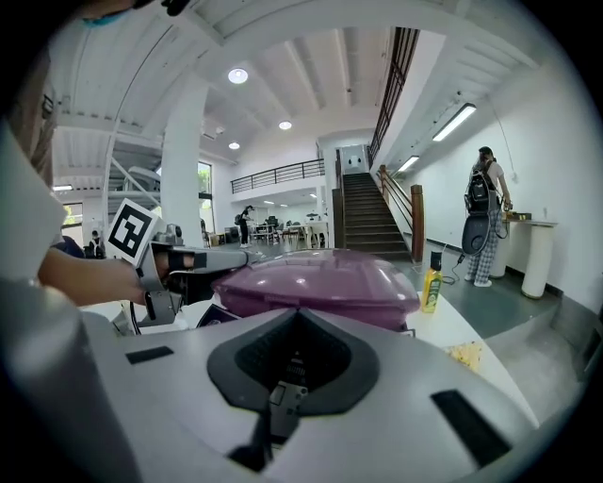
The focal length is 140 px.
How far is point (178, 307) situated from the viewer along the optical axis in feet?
0.455

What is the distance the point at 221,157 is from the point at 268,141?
2691mm

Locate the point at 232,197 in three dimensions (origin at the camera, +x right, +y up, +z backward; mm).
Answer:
(-4005, 2428, -7615)

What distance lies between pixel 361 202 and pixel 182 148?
4.124m

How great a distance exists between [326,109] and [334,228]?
6760mm

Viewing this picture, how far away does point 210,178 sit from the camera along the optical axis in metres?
6.596

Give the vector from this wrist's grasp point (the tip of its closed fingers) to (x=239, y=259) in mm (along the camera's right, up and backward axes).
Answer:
(-67, 28, -56)

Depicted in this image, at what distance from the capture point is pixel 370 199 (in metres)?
3.887

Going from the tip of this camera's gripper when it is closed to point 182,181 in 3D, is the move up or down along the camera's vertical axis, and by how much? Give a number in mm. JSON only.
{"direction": "up", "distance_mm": 503}

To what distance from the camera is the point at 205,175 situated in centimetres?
640.6

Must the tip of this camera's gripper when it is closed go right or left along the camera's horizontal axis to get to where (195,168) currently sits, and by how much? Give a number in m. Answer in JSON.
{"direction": "left", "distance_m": 0.871}

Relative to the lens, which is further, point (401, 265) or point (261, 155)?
point (261, 155)

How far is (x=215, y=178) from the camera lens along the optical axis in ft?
21.680

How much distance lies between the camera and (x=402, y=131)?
1.920 m

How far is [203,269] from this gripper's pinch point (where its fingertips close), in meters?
0.115

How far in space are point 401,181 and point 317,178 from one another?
3530 mm

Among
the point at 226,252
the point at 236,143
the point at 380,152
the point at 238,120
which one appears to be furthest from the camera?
the point at 236,143

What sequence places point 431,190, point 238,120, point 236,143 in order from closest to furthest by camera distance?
point 431,190 < point 238,120 < point 236,143

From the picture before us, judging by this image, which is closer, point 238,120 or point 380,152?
point 380,152

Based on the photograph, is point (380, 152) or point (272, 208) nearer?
point (380, 152)

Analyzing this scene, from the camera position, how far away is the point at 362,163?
22.448 ft

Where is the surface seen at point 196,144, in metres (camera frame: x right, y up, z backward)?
(-0.900, 0.813, -0.924)

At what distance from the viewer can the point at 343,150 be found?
6948mm

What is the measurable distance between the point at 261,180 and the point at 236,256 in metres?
7.852

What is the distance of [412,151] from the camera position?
290.5cm

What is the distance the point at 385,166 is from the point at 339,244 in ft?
10.615

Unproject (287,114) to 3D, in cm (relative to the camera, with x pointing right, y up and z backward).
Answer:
(-65.6, 607.0, -560.6)
